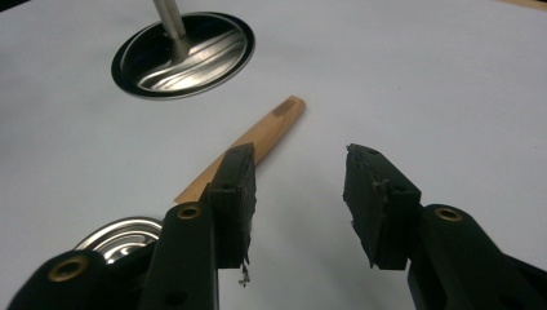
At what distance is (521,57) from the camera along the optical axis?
0.238 meters

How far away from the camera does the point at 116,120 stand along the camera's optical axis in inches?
9.38

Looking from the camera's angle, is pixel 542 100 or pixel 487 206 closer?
pixel 487 206

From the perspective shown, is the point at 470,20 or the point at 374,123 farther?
the point at 470,20

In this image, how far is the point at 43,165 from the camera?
21.6 centimetres

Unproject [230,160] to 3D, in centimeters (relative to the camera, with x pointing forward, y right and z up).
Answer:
(9.2, -1.4, -0.2)

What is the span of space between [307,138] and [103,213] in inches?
5.88

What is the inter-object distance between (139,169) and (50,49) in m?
0.232

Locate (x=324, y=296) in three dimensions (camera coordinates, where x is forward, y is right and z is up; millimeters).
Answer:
(146, 27, -74)

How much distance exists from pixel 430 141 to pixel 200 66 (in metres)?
0.204

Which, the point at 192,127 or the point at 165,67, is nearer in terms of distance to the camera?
the point at 192,127

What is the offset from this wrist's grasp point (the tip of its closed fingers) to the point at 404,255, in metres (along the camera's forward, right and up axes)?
(-0.036, 0.027, -0.021)

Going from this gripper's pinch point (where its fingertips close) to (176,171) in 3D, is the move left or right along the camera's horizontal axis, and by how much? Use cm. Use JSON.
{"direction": "left", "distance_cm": 7.9}

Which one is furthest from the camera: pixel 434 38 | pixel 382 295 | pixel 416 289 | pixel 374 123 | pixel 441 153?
pixel 434 38

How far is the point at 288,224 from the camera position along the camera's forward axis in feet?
0.561

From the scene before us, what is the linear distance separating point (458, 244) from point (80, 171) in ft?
0.779

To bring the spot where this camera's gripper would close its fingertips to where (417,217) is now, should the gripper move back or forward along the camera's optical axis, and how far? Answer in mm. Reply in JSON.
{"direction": "back", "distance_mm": 40}

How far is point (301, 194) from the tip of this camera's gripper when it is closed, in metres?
0.073

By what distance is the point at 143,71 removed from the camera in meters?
0.267

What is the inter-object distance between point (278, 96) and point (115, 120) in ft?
0.460

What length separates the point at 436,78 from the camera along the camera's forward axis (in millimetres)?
233

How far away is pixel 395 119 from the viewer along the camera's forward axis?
21.1 centimetres

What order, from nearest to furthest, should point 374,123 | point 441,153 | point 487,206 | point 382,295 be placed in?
1. point 382,295
2. point 487,206
3. point 441,153
4. point 374,123

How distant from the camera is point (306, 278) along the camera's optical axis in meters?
0.152

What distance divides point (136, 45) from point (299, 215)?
0.251 meters

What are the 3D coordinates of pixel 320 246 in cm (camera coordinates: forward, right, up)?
(16.1, 2.7, -5.3)

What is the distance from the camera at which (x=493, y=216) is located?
0.162m
